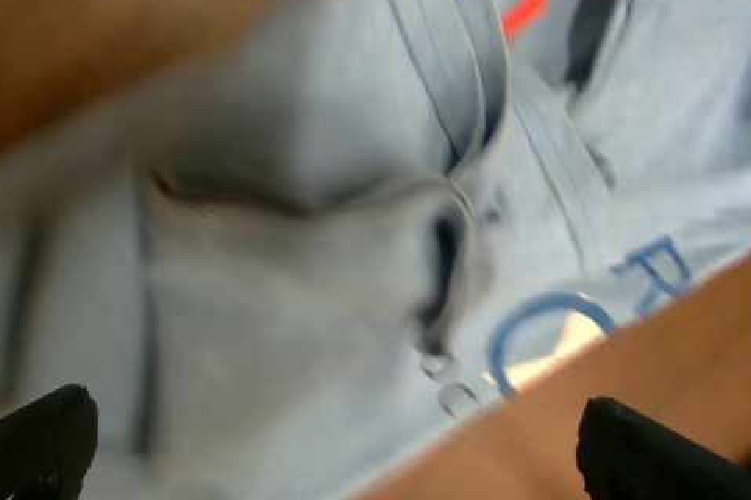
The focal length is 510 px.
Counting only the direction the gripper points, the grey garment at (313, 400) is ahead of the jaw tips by 3 inches.
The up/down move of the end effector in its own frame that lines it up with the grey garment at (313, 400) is 3 inches down.
